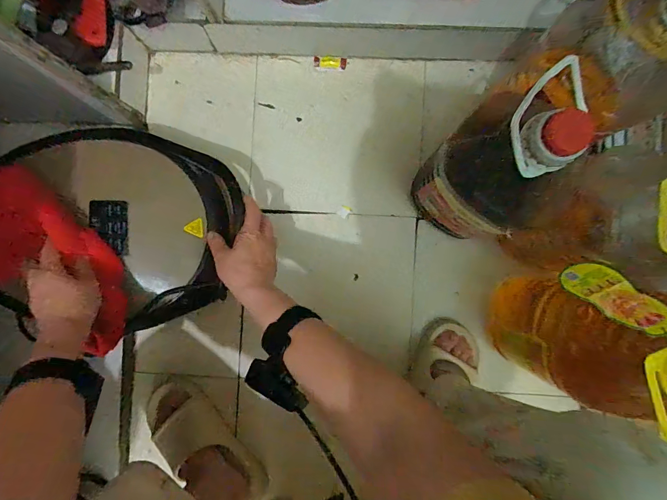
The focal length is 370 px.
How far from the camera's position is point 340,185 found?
67.7 cm

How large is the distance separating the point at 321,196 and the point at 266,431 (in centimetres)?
43.4

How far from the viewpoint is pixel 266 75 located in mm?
673

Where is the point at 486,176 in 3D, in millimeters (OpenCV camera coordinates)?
(177, -85, 431)

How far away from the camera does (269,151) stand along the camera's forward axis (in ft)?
2.198

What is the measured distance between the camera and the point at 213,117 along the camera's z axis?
673 millimetres

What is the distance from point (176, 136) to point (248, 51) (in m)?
0.202

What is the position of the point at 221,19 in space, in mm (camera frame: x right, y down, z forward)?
(-177, -364, 586)

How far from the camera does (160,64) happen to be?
674 millimetres

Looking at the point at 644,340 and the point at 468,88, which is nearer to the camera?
the point at 644,340

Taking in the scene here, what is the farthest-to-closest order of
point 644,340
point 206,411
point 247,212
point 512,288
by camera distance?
point 206,411, point 512,288, point 247,212, point 644,340

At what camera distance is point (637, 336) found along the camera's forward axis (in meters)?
0.374

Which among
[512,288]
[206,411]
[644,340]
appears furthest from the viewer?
[206,411]

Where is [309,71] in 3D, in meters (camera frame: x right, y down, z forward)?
(-0.042, -0.319, 0.665)

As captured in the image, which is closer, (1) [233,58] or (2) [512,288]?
(2) [512,288]

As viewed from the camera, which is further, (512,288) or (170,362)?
(170,362)

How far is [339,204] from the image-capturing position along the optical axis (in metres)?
0.667

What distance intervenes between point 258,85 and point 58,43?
31.1 cm

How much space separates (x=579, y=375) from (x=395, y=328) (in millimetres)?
287

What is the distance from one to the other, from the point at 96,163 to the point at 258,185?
243 mm

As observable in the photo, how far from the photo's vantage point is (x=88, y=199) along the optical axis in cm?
52.2

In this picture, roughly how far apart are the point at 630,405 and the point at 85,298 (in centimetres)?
60.3

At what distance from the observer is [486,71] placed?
658 mm
